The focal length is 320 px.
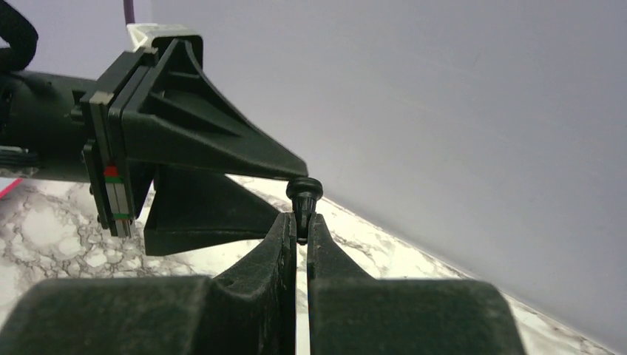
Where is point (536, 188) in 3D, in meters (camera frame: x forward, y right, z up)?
(0.462, 0.321, -0.014)

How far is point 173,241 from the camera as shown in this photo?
0.168 metres

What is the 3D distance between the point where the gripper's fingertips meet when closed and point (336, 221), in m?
0.445

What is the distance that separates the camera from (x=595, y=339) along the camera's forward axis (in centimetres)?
49.3

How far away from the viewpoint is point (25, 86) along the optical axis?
5.85 inches

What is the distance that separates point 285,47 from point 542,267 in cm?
56.0

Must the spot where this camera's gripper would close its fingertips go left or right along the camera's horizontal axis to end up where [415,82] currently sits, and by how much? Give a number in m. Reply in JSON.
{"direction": "right", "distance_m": 0.157}

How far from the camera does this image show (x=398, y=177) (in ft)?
1.837

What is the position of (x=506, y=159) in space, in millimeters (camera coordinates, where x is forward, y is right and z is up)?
(467, 280, 29)

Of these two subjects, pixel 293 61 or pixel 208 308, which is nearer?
pixel 208 308

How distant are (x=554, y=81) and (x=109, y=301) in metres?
0.514

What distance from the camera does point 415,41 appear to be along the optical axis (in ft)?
1.526

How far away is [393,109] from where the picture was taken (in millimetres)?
520

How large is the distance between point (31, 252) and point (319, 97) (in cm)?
47.0

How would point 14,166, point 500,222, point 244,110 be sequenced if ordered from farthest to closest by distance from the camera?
point 244,110
point 500,222
point 14,166

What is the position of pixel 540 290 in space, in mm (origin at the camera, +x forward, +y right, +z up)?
(513, 364, -179)

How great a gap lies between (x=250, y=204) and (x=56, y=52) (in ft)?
2.068

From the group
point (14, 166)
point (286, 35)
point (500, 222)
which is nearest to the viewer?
point (14, 166)

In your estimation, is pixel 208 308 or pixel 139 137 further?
pixel 139 137

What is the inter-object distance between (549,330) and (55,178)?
63.1cm

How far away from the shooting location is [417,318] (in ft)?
0.102

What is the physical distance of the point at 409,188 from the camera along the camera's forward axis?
55.8 cm

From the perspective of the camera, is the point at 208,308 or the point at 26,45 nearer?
the point at 208,308

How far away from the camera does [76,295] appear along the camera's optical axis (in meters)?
0.033

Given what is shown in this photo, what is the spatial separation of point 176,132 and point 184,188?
5.8 centimetres

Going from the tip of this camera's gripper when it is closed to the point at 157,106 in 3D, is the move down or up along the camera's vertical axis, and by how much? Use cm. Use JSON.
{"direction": "up", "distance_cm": 5.2}

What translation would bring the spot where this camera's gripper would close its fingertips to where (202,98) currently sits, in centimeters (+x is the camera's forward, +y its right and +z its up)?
(2.9, -5.8, 6.4)
